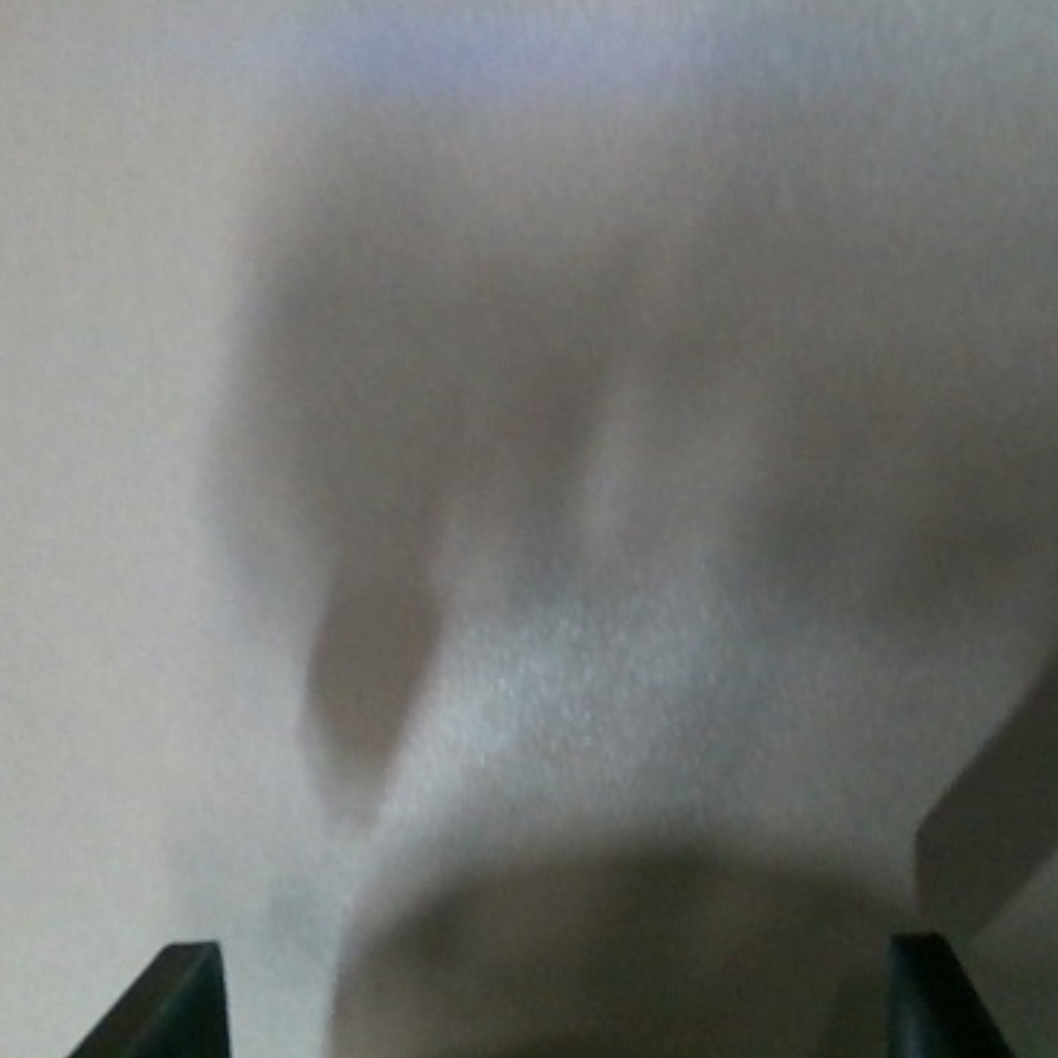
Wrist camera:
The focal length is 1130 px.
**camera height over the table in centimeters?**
Roughly 12.6 centimeters

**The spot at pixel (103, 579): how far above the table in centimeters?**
Roughly 0.0 centimeters

